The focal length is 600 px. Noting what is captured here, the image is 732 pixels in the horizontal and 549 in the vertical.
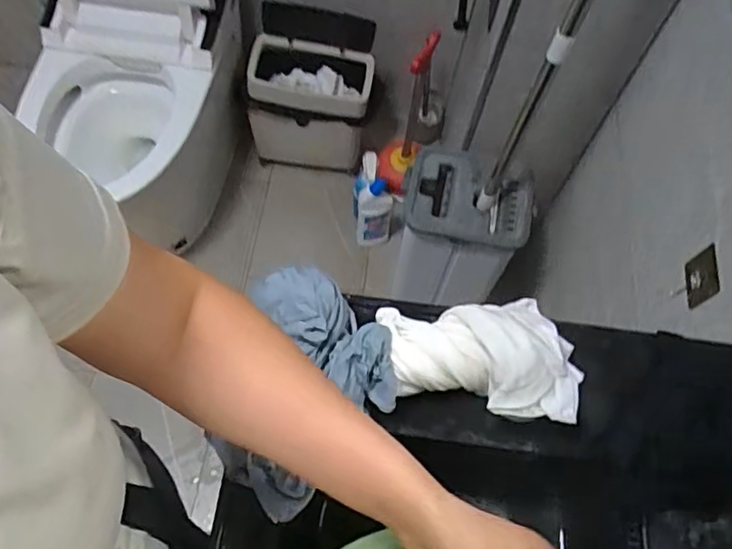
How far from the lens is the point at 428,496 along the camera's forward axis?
0.373 meters

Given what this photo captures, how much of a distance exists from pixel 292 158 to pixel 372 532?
1.332m

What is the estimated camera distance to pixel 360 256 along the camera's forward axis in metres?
1.700

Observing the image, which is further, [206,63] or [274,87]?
[274,87]

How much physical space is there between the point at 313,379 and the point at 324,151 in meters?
1.333

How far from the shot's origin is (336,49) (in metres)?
1.496

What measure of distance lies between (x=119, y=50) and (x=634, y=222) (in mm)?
1154

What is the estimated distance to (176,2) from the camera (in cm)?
124.8

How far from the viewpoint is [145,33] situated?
131.6 centimetres

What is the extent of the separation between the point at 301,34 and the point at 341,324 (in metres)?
1.118

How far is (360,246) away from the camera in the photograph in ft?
5.401

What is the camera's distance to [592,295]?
109.7 cm

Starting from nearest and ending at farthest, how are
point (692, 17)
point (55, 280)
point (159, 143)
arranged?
point (55, 280), point (692, 17), point (159, 143)

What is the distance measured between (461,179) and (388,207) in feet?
1.098

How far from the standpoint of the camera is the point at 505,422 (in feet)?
1.903

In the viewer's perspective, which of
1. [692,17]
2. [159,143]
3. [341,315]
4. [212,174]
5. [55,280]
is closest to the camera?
[55,280]

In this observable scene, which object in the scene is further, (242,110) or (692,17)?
(242,110)

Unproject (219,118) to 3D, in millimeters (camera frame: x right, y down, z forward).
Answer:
(-384, -410, 1567)

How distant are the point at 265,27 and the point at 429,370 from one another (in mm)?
1212

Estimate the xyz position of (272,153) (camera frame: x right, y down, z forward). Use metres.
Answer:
(-0.270, -0.347, 1.724)

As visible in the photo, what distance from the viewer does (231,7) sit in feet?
4.400

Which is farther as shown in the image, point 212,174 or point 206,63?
point 212,174

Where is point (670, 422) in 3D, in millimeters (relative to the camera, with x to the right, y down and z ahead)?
(281, 137, 571)
